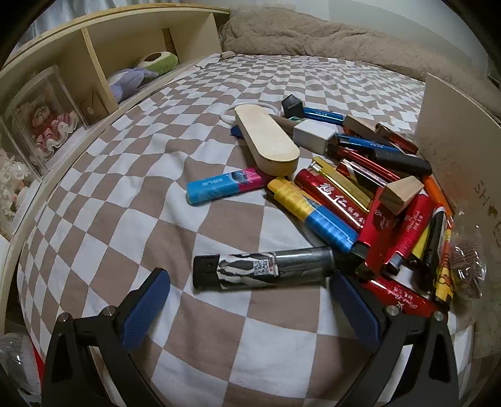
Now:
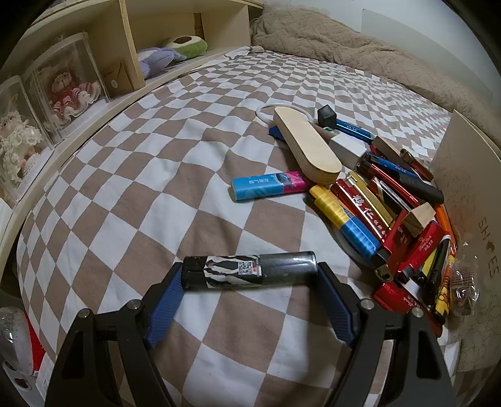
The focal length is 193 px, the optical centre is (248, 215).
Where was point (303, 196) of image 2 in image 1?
[262, 191]
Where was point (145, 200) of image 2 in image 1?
[114, 217]
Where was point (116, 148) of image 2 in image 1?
[93, 172]
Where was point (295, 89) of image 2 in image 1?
[263, 86]
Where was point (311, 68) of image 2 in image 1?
[281, 64]
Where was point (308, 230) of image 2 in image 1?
[268, 227]
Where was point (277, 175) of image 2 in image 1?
[232, 174]
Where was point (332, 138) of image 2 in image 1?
[295, 126]
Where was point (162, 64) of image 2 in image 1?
[134, 84]
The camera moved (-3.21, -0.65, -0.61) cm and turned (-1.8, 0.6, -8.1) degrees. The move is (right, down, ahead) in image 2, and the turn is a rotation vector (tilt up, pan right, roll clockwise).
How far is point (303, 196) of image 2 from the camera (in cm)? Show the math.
In image 1: (262, 191)
Lens distortion: small
Without the rotation = (262, 191) rotated by (1.8, -0.6, 8.1) degrees = (264, 187)
Shift in x = 264 - 303 = -39 px
Pixels from centre = 264 - 248 = 16 px
Depth = (focal length × move right - pixels from centre × move ahead) / shift = (193 × (-3.21) - 16 × (-0.61)) / (-39) = (-619.53 - (-9.76)) / (-39) = -609.77 / (-39) = 15.6 cm
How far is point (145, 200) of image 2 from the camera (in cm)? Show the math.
In image 1: (114, 217)
Lens distortion: too large to triangulate
Depth by eye ≈ 14.5 cm
